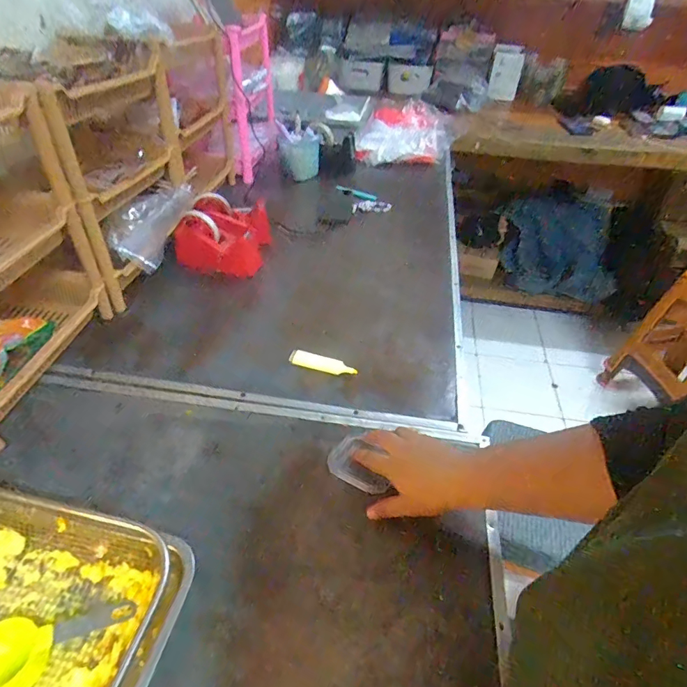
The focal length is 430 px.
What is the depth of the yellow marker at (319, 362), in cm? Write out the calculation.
Opposite edges: (289, 356), (357, 374)
Physical span across the line of sight ~ 10.7 cm
Span in pixels = sqrt((357 - 289)**2 + (374 - 356)**2) = 70 px
Distance = focal length * physical span / span in pixels = 430 * 10.7 / 70 = 65.7 cm
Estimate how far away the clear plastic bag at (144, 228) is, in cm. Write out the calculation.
Opposite edges: (186, 183), (140, 269)
Physical span across the line of sight ~ 18.0 cm
Span in pixels = sqrt((186 - 140)**2 + (269 - 183)**2) = 98 px
Distance = focal length * physical span / span in pixels = 430 * 18.0 / 98 = 79.0 cm
